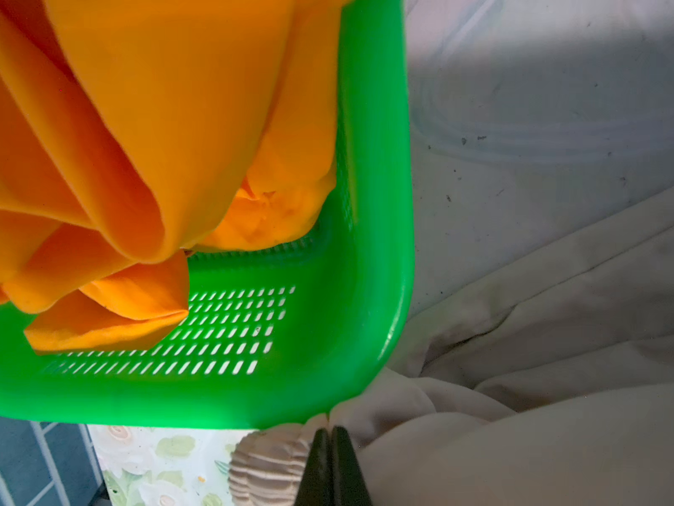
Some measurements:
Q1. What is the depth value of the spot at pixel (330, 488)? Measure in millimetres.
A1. The camera is 65 millimetres from the spot at pixel (330, 488).

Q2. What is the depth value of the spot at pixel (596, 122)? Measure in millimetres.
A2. The camera is 154 millimetres from the spot at pixel (596, 122).

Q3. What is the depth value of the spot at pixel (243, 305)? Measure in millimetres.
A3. The camera is 168 millimetres from the spot at pixel (243, 305).

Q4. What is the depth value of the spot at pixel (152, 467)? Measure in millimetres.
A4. The camera is 273 millimetres from the spot at pixel (152, 467).

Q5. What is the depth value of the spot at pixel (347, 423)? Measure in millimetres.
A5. The camera is 97 millimetres from the spot at pixel (347, 423).

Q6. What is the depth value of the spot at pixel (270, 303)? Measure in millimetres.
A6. The camera is 164 millimetres from the spot at pixel (270, 303).

